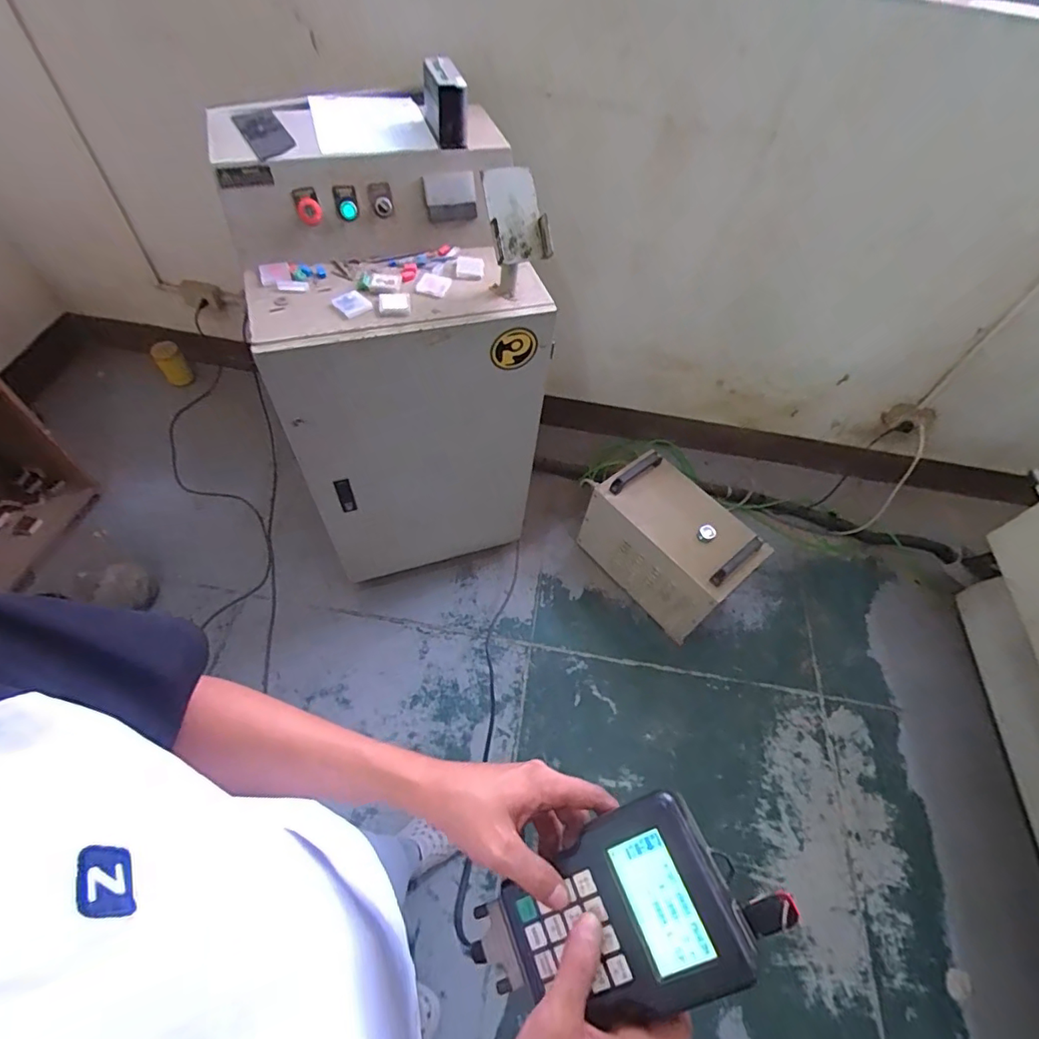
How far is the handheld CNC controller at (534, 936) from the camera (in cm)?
34.4
